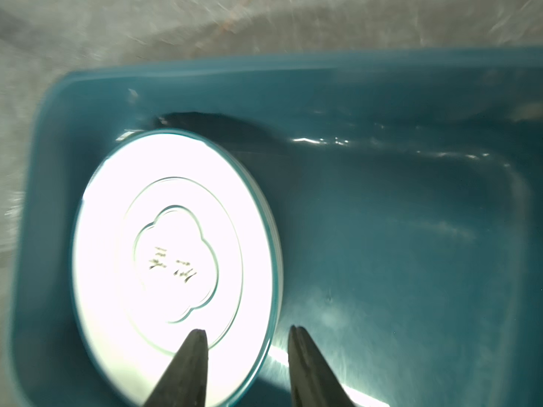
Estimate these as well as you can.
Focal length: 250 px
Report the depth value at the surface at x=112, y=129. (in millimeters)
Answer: 222 millimeters
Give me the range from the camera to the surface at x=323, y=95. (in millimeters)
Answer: 146 millimeters
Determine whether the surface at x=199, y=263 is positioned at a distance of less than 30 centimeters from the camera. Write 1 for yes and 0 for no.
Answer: 1
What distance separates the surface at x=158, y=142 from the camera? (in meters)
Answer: 0.185 meters
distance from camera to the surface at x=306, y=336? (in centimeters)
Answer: 8.9 centimeters
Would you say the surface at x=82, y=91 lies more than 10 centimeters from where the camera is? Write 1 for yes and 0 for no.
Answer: 1
